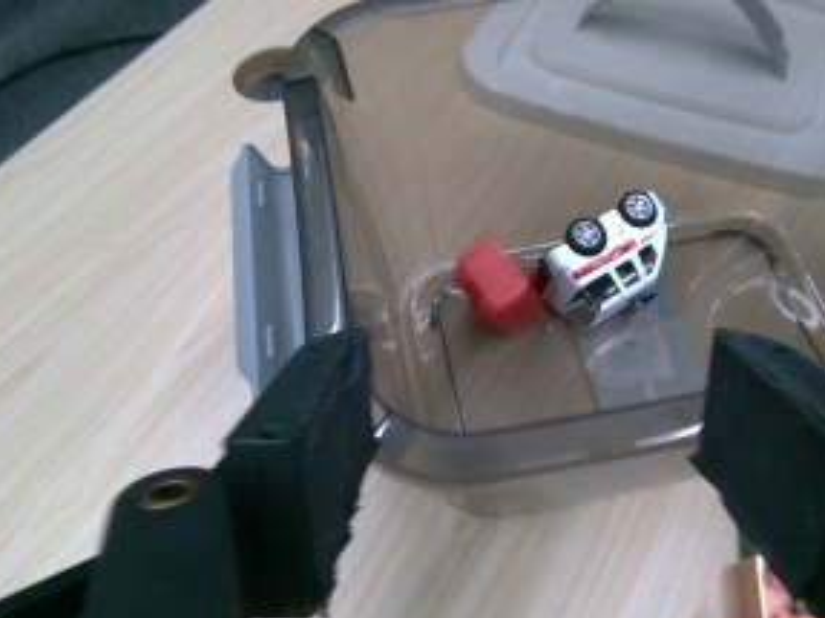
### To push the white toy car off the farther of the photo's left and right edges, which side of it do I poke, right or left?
right

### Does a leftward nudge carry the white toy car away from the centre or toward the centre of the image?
toward the centre

